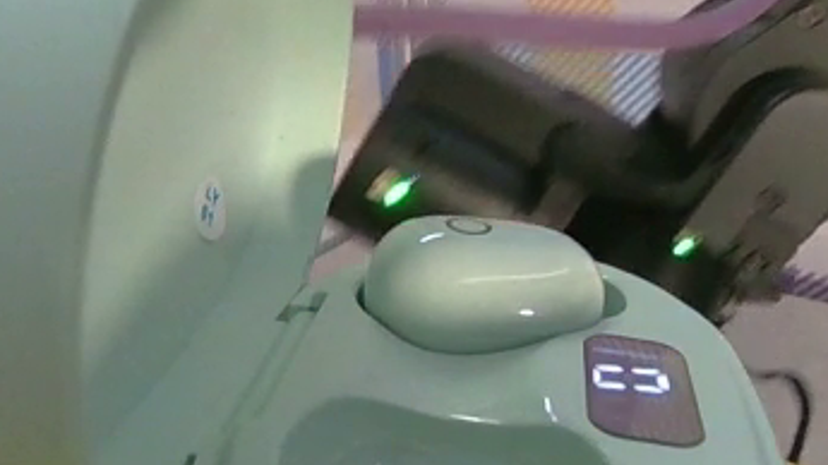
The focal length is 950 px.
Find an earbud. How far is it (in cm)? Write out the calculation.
Position in the image: (454, 281)
Endpoints: (367, 275), (603, 301)
Size in pixels = √((603 − 367)² + (301 − 275)²) = 237 px
Physical size ≈ 2.0 cm
Distance from the camera = focal length × physical size / size in pixels = 950 × 2.0 / 237 = 8.0 cm
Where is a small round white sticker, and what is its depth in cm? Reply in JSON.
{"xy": [210, 207], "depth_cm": 8.2}
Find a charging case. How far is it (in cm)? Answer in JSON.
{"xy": [130, 351], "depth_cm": 6.7}
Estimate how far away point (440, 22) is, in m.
0.28
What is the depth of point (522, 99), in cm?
26.8
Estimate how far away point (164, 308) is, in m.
0.07
